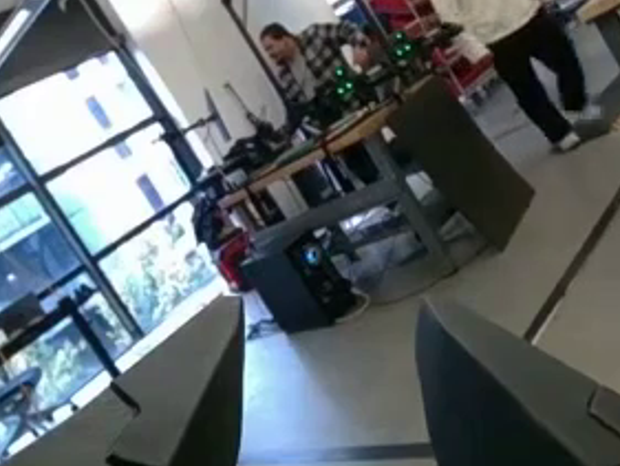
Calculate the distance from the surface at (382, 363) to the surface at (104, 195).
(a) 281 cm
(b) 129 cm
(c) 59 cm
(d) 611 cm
(a) 281 cm
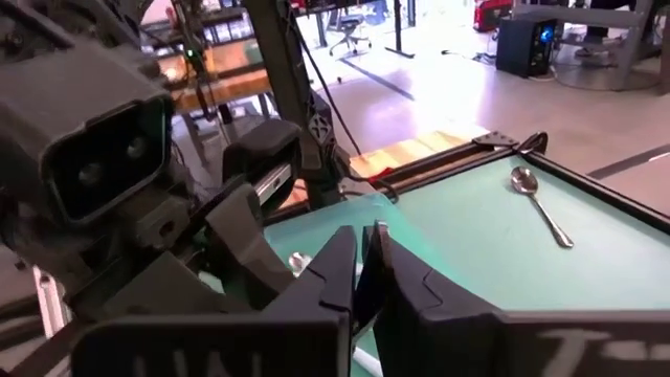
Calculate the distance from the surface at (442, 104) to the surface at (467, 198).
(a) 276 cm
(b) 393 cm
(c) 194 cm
(a) 276 cm
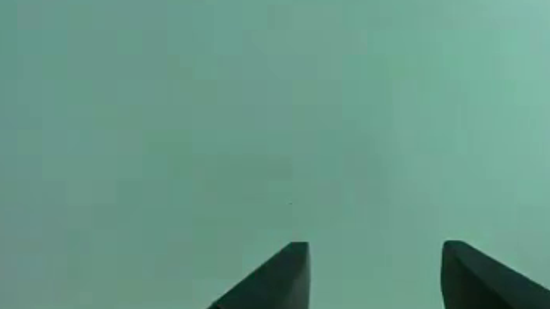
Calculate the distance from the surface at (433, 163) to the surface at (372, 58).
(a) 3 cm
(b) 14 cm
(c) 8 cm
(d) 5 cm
(d) 5 cm
